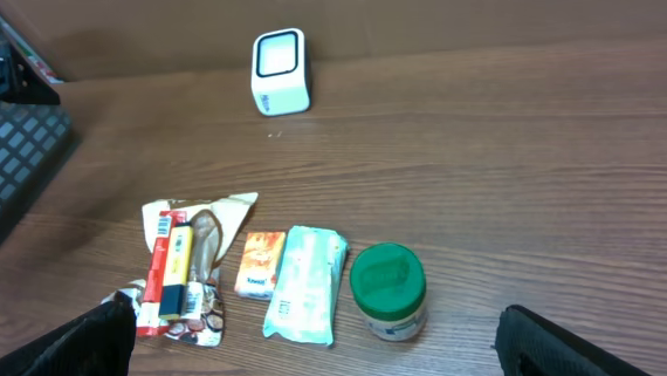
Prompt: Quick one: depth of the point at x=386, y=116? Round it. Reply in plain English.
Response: The picture puts the point at x=386, y=116 at a depth of 58 cm.

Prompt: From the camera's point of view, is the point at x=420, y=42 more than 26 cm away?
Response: yes

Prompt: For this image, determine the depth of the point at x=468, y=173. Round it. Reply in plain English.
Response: The depth of the point at x=468, y=173 is 48 cm.

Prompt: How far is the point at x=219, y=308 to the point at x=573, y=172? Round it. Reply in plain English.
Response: The Euclidean distance from the point at x=219, y=308 to the point at x=573, y=172 measures 44 cm.

